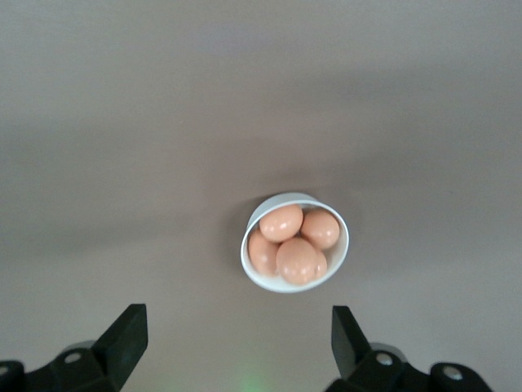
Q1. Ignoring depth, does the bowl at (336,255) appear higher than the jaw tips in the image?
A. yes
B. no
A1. A. yes

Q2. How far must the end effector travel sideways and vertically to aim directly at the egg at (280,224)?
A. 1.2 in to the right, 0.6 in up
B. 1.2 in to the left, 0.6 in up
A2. A. 1.2 in to the right, 0.6 in up

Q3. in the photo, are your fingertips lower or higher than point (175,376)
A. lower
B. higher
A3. B. higher

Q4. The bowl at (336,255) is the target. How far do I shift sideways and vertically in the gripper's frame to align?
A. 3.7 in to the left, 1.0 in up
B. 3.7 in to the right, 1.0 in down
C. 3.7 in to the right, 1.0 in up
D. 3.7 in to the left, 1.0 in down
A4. B. 3.7 in to the right, 1.0 in down

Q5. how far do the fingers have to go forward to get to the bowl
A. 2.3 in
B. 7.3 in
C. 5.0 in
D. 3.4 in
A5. B. 7.3 in

